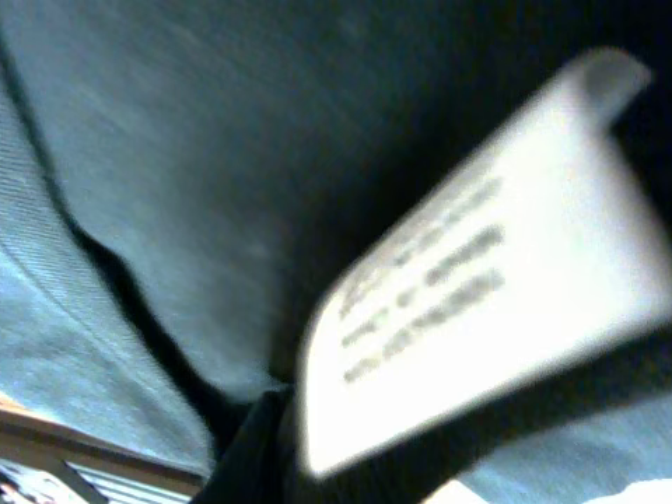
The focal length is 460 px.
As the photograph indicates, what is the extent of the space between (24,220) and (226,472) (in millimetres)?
75

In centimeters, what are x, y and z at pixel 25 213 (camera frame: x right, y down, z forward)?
(-6.9, -0.9, 9.4)

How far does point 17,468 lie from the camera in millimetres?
261

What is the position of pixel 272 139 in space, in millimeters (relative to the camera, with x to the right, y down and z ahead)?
(-11, -19, 74)

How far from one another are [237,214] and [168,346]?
0.167 ft

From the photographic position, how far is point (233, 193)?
8.2 cm

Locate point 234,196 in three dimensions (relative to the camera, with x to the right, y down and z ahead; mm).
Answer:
(-19, -10, 83)

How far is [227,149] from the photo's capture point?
7.7cm

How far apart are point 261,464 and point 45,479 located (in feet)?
0.931

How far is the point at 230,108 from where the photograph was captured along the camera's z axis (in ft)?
0.234

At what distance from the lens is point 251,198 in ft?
0.270

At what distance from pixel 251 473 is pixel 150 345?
65mm

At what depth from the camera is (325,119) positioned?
0.070 metres

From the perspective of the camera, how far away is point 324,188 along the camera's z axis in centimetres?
7.9

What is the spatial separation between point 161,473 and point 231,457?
9.24 inches

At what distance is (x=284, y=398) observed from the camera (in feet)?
0.292

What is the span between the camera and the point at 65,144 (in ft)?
0.276
